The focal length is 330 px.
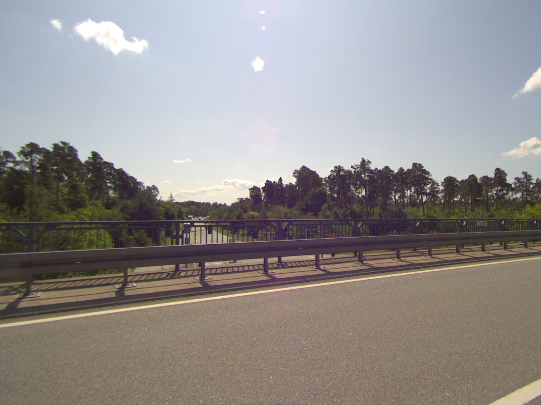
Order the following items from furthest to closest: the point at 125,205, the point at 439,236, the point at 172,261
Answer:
1. the point at 125,205
2. the point at 439,236
3. the point at 172,261

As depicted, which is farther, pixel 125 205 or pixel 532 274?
pixel 125 205

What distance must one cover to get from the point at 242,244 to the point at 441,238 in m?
6.09

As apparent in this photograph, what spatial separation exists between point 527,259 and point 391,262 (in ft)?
14.4

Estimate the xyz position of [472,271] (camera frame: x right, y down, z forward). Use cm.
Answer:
(458, 150, 735)

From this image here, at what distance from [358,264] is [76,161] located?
258 feet

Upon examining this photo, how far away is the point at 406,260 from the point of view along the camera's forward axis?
8371 mm

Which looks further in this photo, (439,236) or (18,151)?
(18,151)

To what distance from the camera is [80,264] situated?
201 inches

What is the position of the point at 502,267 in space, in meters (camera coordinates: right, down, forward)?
(5.69, 1.53, 7.93)

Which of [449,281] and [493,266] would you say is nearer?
[449,281]

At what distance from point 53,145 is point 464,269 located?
304 ft

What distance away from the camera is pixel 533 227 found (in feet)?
46.0

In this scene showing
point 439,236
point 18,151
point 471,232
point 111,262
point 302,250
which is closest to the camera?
point 111,262

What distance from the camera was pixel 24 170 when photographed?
222ft

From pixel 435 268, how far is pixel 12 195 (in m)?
78.0

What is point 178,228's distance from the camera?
703cm

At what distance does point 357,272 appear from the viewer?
702cm

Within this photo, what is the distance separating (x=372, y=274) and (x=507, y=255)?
579cm

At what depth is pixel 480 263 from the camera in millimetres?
8367

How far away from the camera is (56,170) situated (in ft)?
261

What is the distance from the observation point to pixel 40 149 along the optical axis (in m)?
70.3

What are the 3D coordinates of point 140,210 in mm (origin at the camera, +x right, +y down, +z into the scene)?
(-28924, 1658, 75334)
